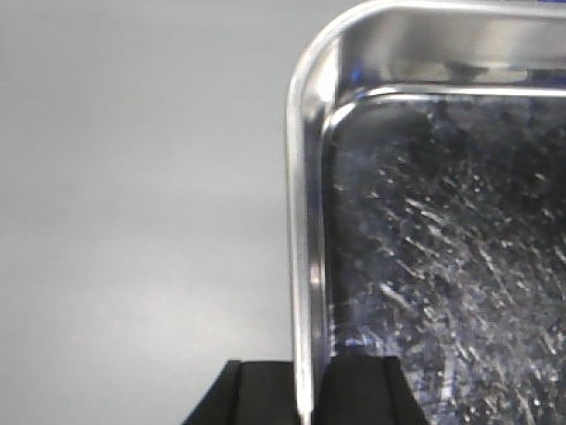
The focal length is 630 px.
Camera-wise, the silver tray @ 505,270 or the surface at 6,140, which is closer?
silver tray @ 505,270

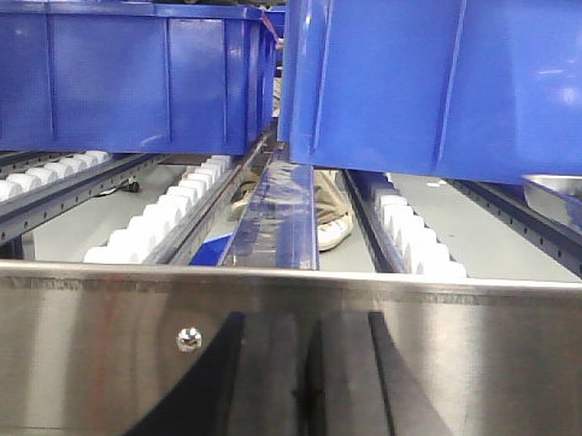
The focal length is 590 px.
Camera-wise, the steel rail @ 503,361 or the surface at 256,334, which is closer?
surface at 256,334

